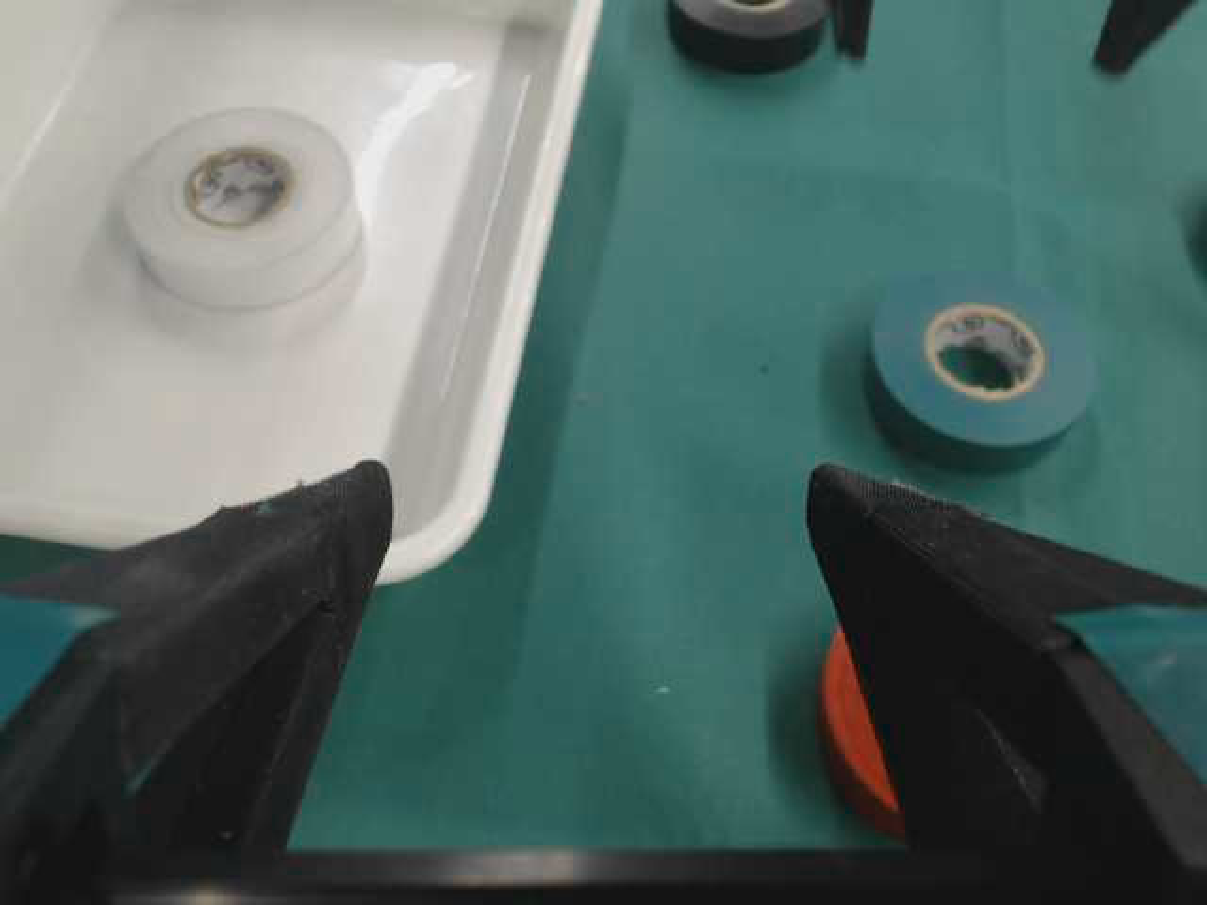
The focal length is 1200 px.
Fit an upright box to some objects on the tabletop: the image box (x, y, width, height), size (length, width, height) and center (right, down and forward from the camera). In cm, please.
1. blue tape roll: [871, 275, 225, 194], [6.9, 6.8, 1.9], [12.1, -2.4, 39.2] cm

